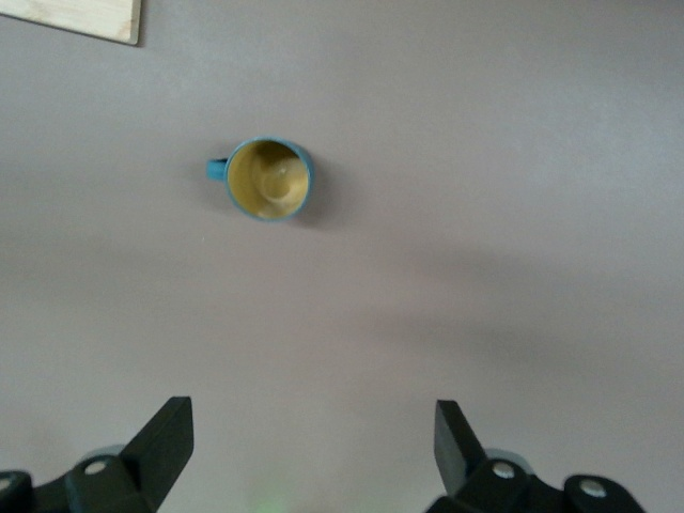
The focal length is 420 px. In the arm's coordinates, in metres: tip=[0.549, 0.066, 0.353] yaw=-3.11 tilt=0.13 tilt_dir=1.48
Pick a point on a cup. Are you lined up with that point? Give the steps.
Cup: at (267, 173)
Going straight down, the gripper lands at: (337, 235)
Gap right in the picture ≈ -0.082 m
Gap up in the picture ≈ 0.077 m
Picture right, in the arm's axes = (cos(yaw), sin(yaw)) = (cos(-3.11), sin(-3.11)) = (-1.000, -0.032)
Picture up, in the arm's axes = (-sin(yaw), cos(yaw)) = (0.032, -1.000)
Move = gap right × picture right + gap up × picture up = -0.082 × (-1.000, -0.032) + 0.077 × (0.032, -1.000) = (0.084, -0.074) m
Target = tip + move = (0.549, 0.066) + (0.084, -0.074) = (0.633, -0.008) m
Length of the move = √(0.084² + (-0.074)²) = 0.112 m
Lined up (within 0.02 m)? 0.112 ≥ 0.02, so no
